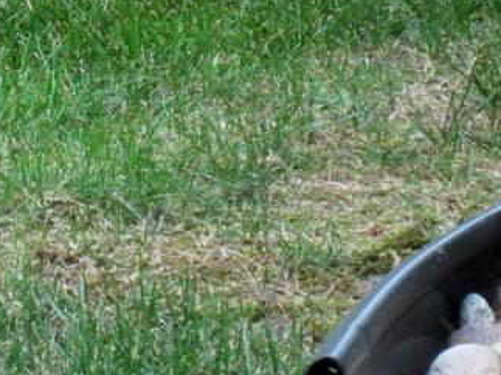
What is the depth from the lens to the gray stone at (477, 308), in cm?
283.0
